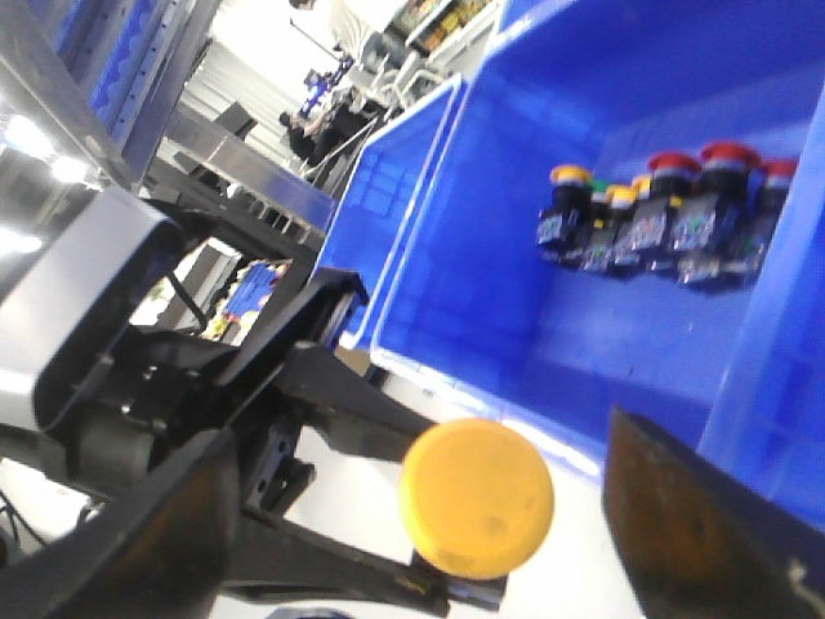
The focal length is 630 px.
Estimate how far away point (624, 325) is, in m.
0.538
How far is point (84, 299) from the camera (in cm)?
18.1
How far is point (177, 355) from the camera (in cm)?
22.6
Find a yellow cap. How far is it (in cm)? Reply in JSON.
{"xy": [477, 486], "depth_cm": 15.7}
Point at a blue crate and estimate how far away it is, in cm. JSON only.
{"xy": [606, 84], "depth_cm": 58.3}
